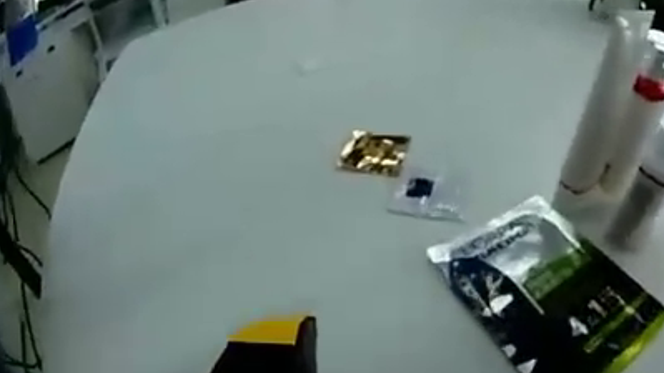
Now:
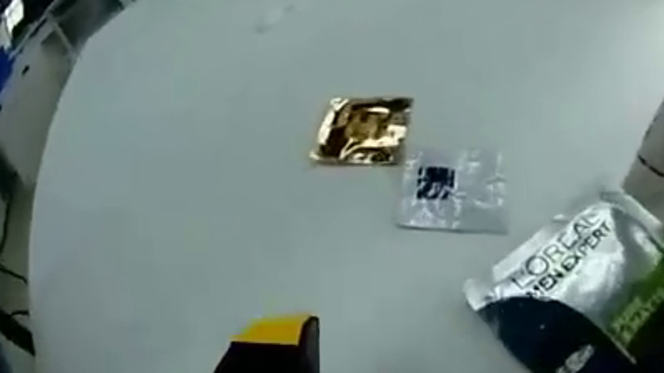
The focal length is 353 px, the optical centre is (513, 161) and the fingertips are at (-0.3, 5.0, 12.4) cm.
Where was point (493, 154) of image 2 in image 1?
[462, 174]
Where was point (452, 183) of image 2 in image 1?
[431, 188]
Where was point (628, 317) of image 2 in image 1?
[540, 282]
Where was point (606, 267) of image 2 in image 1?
[527, 248]
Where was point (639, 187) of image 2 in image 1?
[563, 204]
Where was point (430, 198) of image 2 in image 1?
[414, 197]
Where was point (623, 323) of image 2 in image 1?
[535, 285]
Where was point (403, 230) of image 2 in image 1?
[393, 215]
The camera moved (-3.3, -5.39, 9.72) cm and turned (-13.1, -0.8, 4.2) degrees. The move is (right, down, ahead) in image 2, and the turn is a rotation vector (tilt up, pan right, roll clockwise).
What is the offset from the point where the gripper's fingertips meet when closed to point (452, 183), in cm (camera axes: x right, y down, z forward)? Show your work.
Match in image 1: (431, 188)
Lens distortion: small
With the camera's turn undone = (431, 188) rotated by (13.1, 0.8, -4.2) degrees = (435, 113)
Shift in y = 113 - 183 = -70 px
Pixels from centre = 113 - 161 = -48 px
Depth = (focal length · move down - pixels from centre · move ahead) / shift = (353 · (-5.39) - (-48) · 9.72) / (-70) = (-1902.67 - (-466.56)) / (-70) = -1436.11 / (-70) = 20.5 cm
Right of the camera = (x - centre x) · depth / focal length = (452 - 513) · 20.5 / 353 = -3.5 cm
Down from the camera = (y - centre y) · depth / focal length = (183 - 161) · 20.5 / 353 = 1.3 cm
From the fingertips = (right, down, depth) - fingertips = (-3.5, 1.3, 20.5) - (-0.3, 5.0, 12.4) = (-3.2, -3.7, 8.1) cm
Between the fingers? no
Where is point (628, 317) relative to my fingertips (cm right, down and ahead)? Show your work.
Match in image 1: (540, 282)
Lens distortion: too large to triangulate
Estimated depth ≈ 16.9 cm
Right of the camera ≈ 6.2 cm
Down from the camera ≈ 8.4 cm
From the fingertips = (right, down, depth) - fingertips = (6.2, 8.4, 16.9) - (-0.3, 5.0, 12.4) = (6.5, 3.4, 4.5) cm
Between the fingers? no
